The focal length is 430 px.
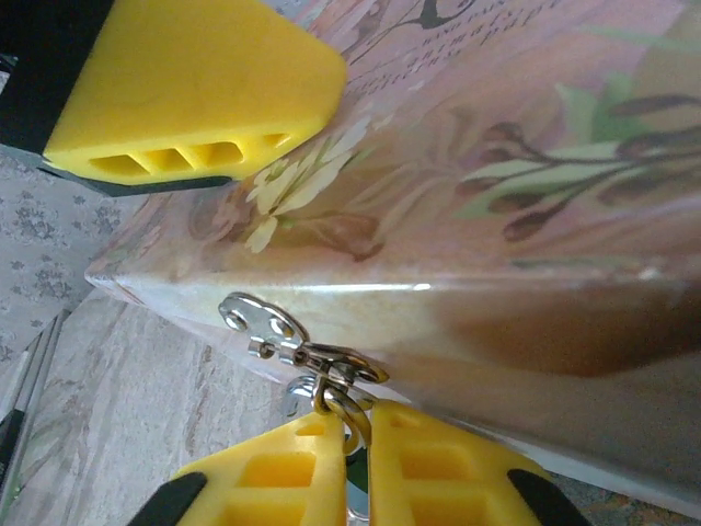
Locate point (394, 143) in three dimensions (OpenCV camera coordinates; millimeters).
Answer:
(7, -19, 67)

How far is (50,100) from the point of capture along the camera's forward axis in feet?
0.29

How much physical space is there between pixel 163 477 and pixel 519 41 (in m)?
0.22

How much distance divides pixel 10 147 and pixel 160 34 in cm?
3.9

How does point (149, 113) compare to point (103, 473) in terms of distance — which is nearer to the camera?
point (149, 113)

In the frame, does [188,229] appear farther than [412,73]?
Yes

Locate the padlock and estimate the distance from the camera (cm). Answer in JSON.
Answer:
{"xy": [342, 402], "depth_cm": 8.6}

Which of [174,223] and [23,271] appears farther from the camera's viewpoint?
[23,271]

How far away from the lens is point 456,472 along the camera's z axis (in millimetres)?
71

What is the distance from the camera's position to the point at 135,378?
29.0 cm

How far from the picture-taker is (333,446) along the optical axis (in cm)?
7.2

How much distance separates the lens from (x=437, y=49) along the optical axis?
7.6cm

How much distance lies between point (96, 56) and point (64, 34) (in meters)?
0.01

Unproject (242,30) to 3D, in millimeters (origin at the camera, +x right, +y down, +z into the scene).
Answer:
(-23, -49, 89)

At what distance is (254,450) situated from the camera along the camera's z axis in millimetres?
72

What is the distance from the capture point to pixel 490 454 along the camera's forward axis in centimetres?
6.8

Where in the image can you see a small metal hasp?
(262,321)

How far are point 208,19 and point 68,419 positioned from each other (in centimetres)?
34.5

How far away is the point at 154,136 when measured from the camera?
86 millimetres
